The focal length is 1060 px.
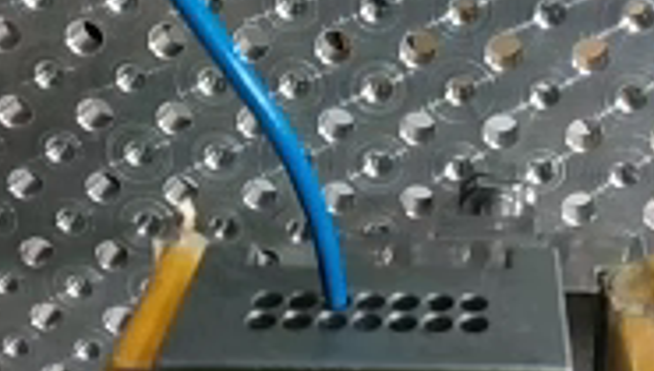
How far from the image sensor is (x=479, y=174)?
25.8 centimetres

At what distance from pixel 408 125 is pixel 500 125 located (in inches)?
0.87

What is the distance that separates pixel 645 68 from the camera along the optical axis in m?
0.239

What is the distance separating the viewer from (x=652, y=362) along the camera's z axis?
0.112m

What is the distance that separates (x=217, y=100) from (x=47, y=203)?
0.055m

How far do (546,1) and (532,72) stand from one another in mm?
17

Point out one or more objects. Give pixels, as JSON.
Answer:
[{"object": "grey connector", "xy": [369, 330]}]

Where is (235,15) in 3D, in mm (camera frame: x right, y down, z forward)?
(-21, -40, 250)

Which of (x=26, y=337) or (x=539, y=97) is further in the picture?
(x=26, y=337)

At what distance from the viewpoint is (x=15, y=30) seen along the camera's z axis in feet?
0.857

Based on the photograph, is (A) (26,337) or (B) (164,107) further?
(A) (26,337)

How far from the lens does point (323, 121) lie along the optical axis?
0.258 m

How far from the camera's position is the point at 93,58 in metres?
0.260

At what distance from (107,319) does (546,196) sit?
0.123 m

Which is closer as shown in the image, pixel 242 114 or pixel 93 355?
pixel 242 114

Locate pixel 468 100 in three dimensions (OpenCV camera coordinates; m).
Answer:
(0.034, -0.020, 0.250)

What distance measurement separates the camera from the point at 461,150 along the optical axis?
256 millimetres

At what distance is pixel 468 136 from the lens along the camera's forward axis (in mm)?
254
